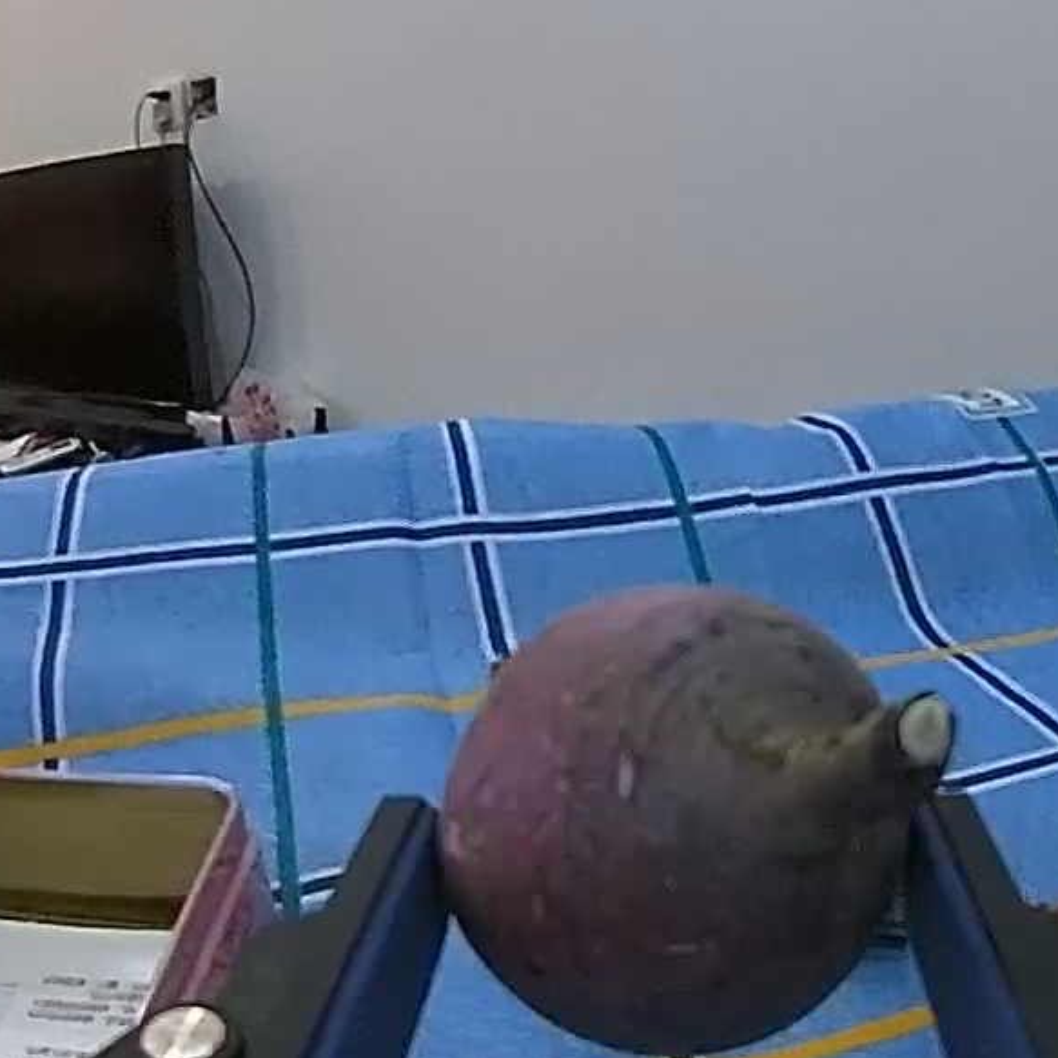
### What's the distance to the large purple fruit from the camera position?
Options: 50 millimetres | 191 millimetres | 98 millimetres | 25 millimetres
98 millimetres

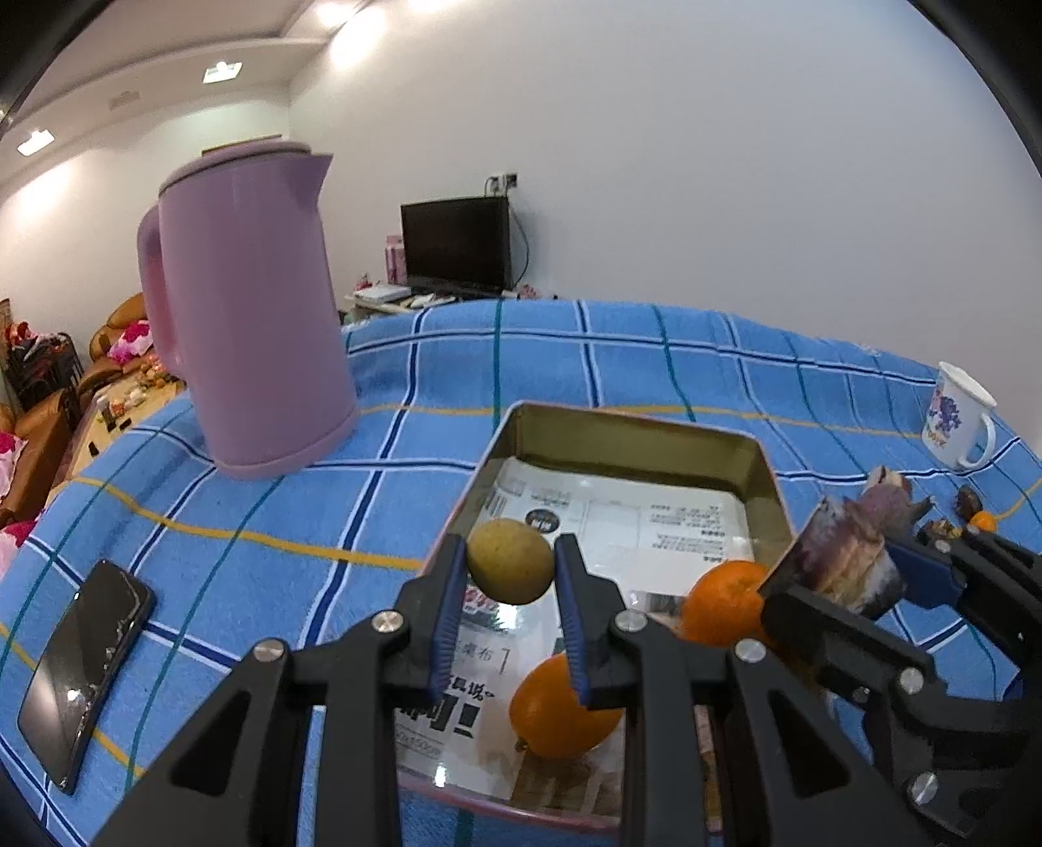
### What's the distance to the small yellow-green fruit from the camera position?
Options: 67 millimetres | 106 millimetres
106 millimetres

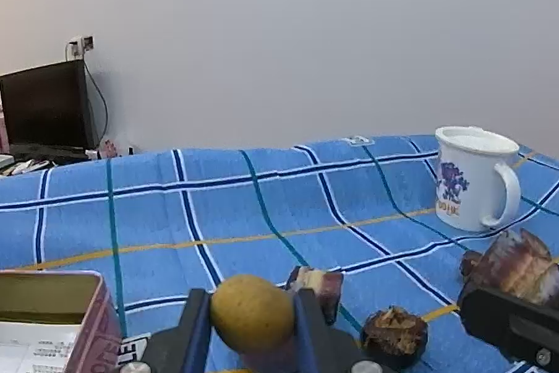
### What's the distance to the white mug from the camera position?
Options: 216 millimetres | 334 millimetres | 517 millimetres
334 millimetres

